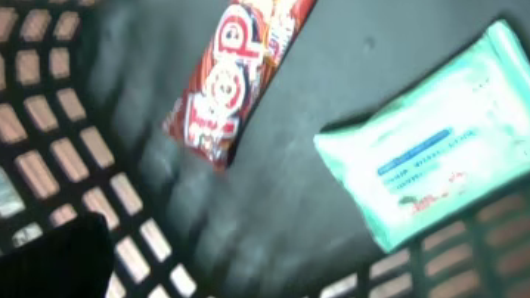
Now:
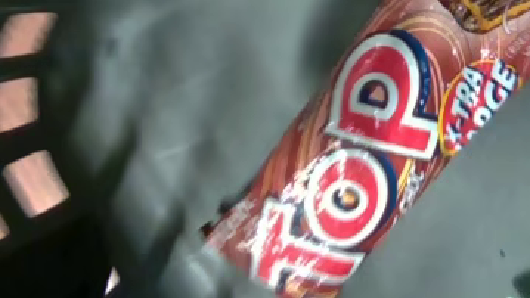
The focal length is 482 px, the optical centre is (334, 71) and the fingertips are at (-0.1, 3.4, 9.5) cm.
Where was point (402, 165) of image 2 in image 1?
[249, 66]
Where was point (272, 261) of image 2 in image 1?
[194, 129]
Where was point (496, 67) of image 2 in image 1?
[284, 15]
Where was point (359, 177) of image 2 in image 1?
[230, 75]
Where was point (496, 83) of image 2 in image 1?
[286, 23]
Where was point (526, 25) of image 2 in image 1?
out of view
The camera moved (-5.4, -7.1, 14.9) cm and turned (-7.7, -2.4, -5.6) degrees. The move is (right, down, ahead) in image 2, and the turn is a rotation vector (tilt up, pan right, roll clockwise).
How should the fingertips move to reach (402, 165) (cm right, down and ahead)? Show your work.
Match in image 1: (249, 66)
Lens distortion: small
Without the rotation = (249, 66) rotated by (7.7, 2.4, 5.6) degrees = (273, -6)
Disparity in y = -6 − 165 = -171 px
Pixels from centre = -6 − 71 = -77 px
Depth = (focal length × move down − pixels from centre × move ahead) / disparity = (482 × (-7.1) − (-77) × 14.9) / (-171) = (-3422.2 − (-1147.3)) / (-171) = -2274.9 / (-171) = 13.3 cm
Right of the camera = (x − centre x) × depth / focal length = (402 − 334) × 13.3 / 482 = 1.9 cm
Down from the camera = (y − centre y) × depth / focal length = (165 − 71) × 13.3 / 482 = 2.6 cm
Offset = (right, down, depth) − fingertips = (1.9, 2.6, 13.3) − (-0.1, 3.4, 9.5) = (2.0, -0.8, 3.8) cm
Would the fingertips close on that exact spot? no
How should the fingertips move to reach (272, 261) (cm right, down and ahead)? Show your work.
Match in image 1: (194, 129)
Lens distortion: small
Without the rotation = (194, 129) rotated by (7.7, 2.4, 5.6) degrees = (215, 51)
Disparity in y = 51 − 261 = -210 px
Pixels from centre = 51 − 71 = -20 px
Depth = (focal length × move down − pixels from centre × move ahead) / disparity = (482 × (-7.1) − (-20) × 14.9) / (-210) = (-3422.2 − (-298)) / (-210) = -3124.2 / (-210) = 14.9 cm
Right of the camera = (x − centre x) × depth / focal length = (272 − 334) × 14.9 / 482 = -1.9 cm
Down from the camera = (y − centre y) × depth / focal length = (261 − 71) × 14.9 / 482 = 5.9 cm
Offset = (right, down, depth) − fingertips = (-1.9, 5.9, 14.9) − (-0.1, 3.4, 9.5) = (-1.8, 2.5, 5.4) cm
Would the fingertips close on that exact spot? no
